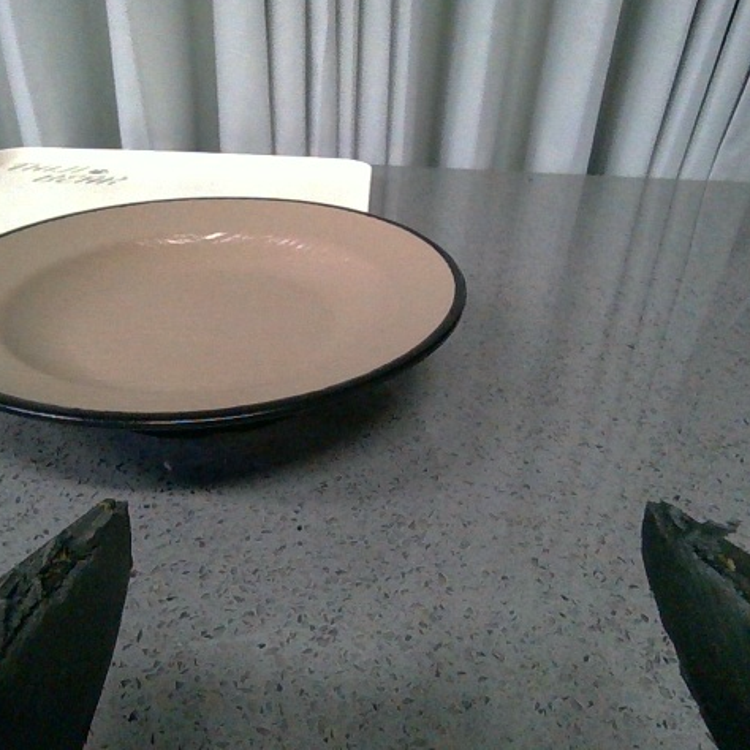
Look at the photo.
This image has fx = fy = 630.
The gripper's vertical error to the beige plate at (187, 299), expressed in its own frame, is 5.2 cm down.
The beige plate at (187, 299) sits 23.0 cm from the gripper's fingertips.
